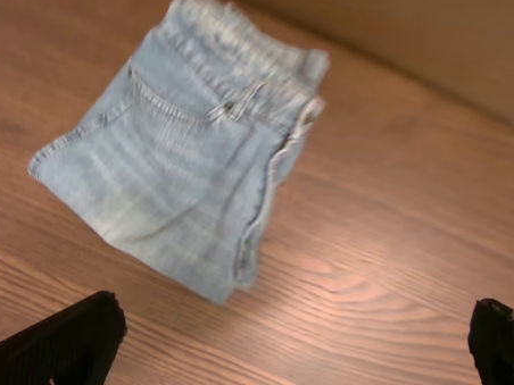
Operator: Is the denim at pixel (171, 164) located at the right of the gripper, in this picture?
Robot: nope
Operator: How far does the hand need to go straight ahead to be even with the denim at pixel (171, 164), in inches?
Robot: 10.3 in
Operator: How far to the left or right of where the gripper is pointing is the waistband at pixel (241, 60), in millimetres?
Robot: left by 56 mm
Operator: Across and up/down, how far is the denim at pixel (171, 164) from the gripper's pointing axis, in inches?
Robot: left by 4.8 in, then down by 2.8 in
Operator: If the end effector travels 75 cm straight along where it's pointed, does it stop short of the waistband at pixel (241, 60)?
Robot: nope
